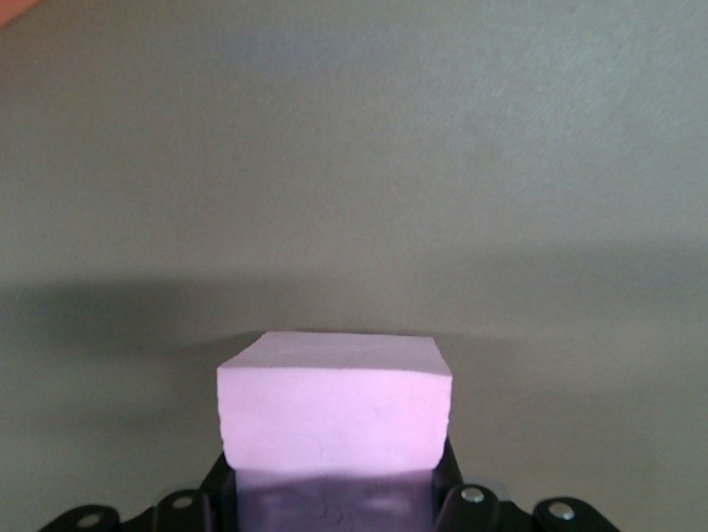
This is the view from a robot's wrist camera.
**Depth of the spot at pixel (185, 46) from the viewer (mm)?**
Somewhere near 182 mm.

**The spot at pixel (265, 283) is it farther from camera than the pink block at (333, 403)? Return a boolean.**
True

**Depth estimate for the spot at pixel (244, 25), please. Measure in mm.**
181 mm.

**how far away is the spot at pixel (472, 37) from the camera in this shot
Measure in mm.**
The spot at pixel (472, 37) sits about 180 mm away.

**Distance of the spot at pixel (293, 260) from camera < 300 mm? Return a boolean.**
True

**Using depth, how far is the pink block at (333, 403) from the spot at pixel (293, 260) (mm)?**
Just about 81 mm.

